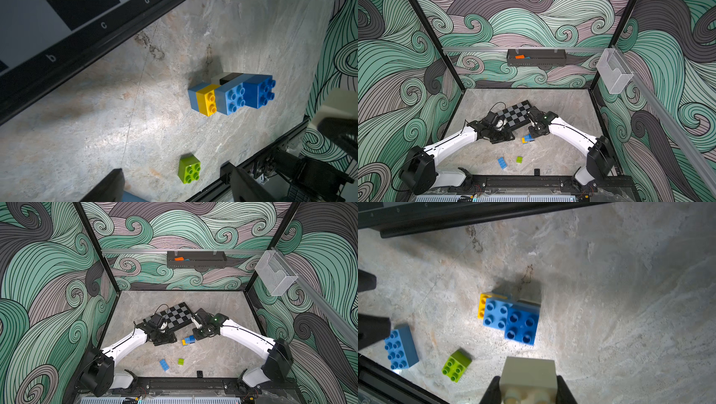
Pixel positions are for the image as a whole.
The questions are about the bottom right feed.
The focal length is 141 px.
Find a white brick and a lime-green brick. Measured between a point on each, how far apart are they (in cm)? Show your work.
White brick: at (529, 370), depth ≈ 7.8 cm
Lime-green brick: at (457, 365), depth ≈ 22.6 cm
Offset across the image ≈ 12.7 cm
Depth offset = 22.6 − 7.8 = 14.8 cm
Straight-line distance = √(offset across the image² + depth offset²) = √(12.7² + 14.8²) = 19.5 cm
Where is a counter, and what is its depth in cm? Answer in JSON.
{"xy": [624, 309], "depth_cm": 20.8}
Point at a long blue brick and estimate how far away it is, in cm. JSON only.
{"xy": [401, 348], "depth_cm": 23.1}
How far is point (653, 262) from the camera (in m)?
0.196
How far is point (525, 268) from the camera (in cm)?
21.1
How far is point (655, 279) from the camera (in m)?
0.199
